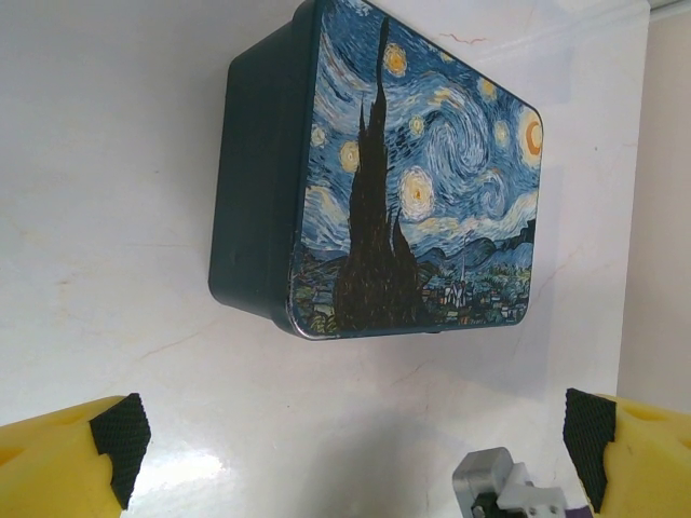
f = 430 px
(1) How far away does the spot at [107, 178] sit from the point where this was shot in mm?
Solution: approx. 172 mm
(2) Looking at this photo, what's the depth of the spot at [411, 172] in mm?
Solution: approx. 181 mm
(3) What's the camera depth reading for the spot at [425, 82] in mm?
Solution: approx. 183 mm
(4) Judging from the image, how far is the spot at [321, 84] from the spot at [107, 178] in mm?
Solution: approx. 96 mm
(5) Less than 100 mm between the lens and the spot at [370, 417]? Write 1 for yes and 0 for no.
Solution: 0
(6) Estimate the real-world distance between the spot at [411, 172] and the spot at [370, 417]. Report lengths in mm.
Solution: approx. 173 mm
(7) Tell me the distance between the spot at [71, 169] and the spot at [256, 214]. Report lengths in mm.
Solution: approx. 73 mm
